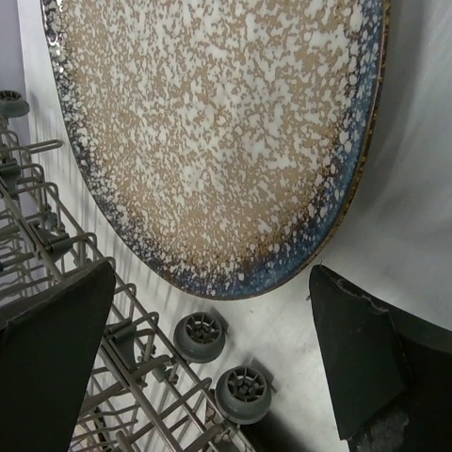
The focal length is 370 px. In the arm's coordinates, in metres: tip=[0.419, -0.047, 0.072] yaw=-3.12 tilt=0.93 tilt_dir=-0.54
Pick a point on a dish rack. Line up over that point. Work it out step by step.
Dish rack: pixel (10, 237)
Going straight down, the gripper lands at: (282, 241)
Gap right in the picture ≈ -0.194 m
Gap up in the picture ≈ -0.046 m
Picture right, in the arm's axes = (cos(yaw), sin(yaw)) = (cos(-3.12), sin(-3.12)) = (-1.000, -0.022)
Picture up, in the arm's axes = (-sin(yaw), cos(yaw)) = (0.022, -1.000)
Move = gap right * picture right + gap up * picture up = -0.194 * (-1.000, -0.022) + (-0.046) * (0.022, -1.000) = (0.193, 0.050) m
Goal = tip + move = (0.419, -0.047) + (0.193, 0.050) = (0.612, 0.003) m
Length of the move = sqrt(0.193^2 + 0.050^2) = 0.199 m
Lined up to begin with (within 0.02 m)? 0.199 >= 0.02, so no
